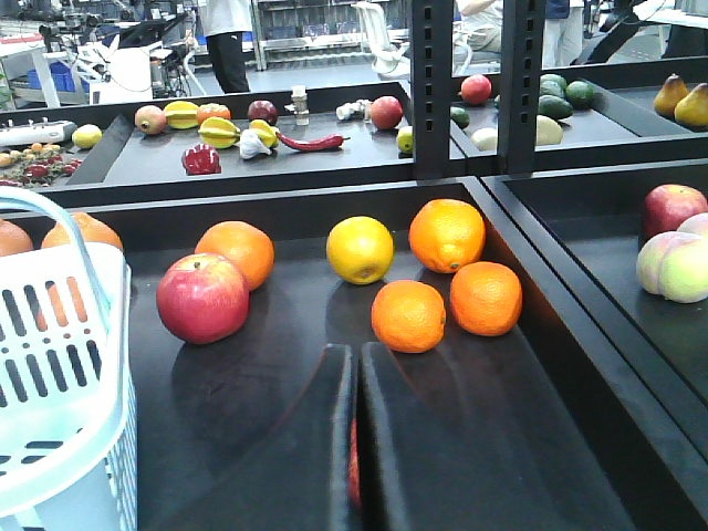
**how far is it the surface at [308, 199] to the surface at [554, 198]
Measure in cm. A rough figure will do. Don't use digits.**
thirty-seven centimetres

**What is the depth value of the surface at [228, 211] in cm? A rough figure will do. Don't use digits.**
eighty-two centimetres

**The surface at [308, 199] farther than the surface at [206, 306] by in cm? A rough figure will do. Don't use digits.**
twenty-five centimetres

